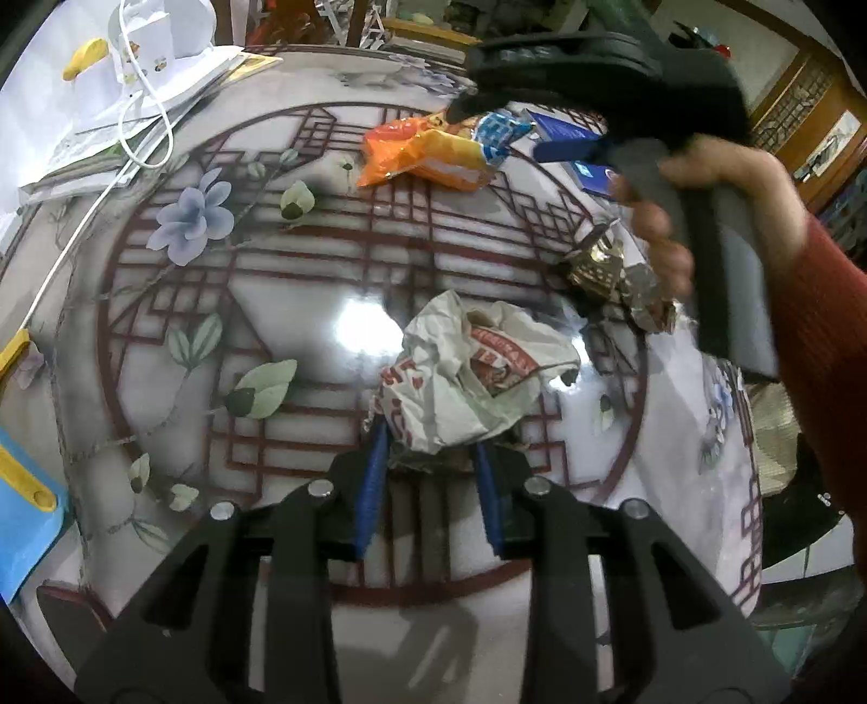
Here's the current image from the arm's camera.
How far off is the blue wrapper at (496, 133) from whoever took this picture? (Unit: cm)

About 21.3 centimetres from the camera.

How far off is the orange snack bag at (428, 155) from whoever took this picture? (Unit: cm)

About 22.7 centimetres from the camera.

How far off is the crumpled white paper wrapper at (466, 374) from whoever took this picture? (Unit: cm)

About 9.8 centimetres from the camera.

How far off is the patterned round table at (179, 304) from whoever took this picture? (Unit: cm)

About 15.6 centimetres from the camera.

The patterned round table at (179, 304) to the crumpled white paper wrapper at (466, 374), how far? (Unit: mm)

I'd say 172 millimetres.

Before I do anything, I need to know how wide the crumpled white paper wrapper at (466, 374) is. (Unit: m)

Maybe 0.059 metres.

